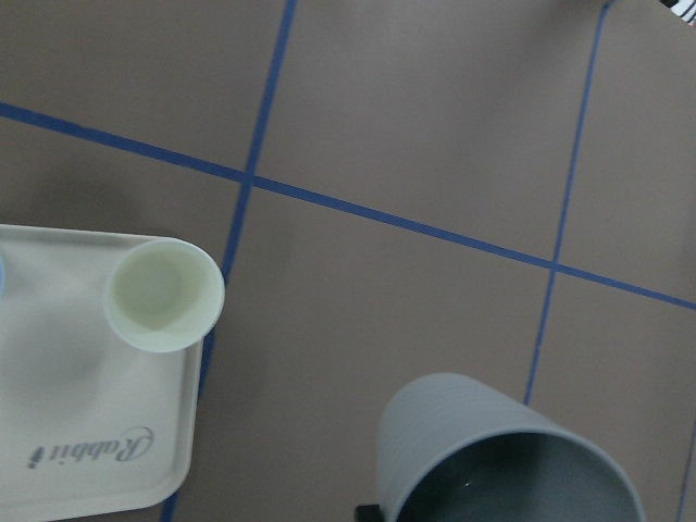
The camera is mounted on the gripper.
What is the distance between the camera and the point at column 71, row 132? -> 38.2 cm.
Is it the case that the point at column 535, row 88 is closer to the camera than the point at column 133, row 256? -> No.
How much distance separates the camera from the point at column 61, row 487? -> 38.7 cm.
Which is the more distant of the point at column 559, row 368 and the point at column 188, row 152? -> The point at column 559, row 368.
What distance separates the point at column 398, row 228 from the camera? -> 52.1 cm.
